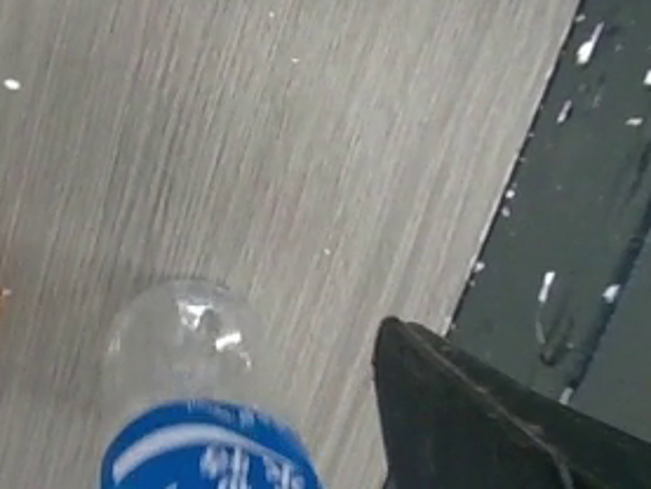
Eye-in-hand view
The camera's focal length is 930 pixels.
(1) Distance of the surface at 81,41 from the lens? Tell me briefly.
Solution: 31.9 centimeters.
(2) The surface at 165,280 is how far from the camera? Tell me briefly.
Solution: About 35.4 centimeters from the camera.
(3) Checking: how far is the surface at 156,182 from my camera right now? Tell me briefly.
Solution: Around 34.1 centimeters.
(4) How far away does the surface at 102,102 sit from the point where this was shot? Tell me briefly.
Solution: 32.8 centimeters.
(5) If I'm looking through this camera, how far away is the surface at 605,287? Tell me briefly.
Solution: 39.2 centimeters or so.
